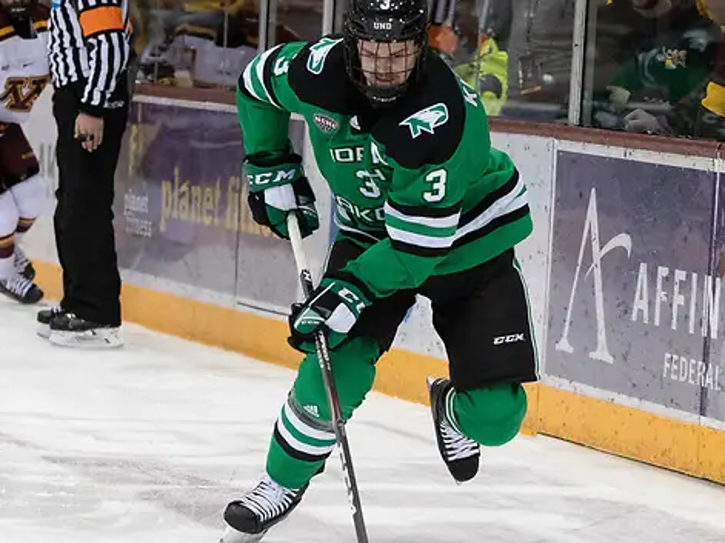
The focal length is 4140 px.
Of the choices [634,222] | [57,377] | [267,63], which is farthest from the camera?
[57,377]

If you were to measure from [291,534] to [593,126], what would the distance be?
9.91 feet

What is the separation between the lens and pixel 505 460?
1072cm

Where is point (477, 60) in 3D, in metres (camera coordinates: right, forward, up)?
(0.35, 12.50, 0.64)

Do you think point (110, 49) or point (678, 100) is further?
point (110, 49)

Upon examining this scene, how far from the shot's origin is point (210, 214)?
14415mm

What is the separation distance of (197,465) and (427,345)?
226cm

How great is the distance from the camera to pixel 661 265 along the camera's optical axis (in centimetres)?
1055

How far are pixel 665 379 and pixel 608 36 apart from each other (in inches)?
53.9

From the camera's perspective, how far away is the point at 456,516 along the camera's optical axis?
934cm

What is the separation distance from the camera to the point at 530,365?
8578mm

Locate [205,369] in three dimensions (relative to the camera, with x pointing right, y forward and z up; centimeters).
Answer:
(-51, 1331, -32)

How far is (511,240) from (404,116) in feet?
3.12

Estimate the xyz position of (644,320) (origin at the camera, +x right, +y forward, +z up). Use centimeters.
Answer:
(72, 1064, -13)

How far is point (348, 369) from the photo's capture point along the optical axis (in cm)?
834

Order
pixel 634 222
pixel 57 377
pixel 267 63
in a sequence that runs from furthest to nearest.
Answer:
pixel 57 377
pixel 634 222
pixel 267 63

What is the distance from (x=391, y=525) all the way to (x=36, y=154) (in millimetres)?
7340

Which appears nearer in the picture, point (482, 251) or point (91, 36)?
point (482, 251)

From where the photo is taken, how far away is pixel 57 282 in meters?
16.1

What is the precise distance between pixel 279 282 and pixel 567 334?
2623mm

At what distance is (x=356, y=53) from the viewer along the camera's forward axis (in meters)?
7.63

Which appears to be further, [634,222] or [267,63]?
[634,222]

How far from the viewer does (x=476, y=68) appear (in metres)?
12.5
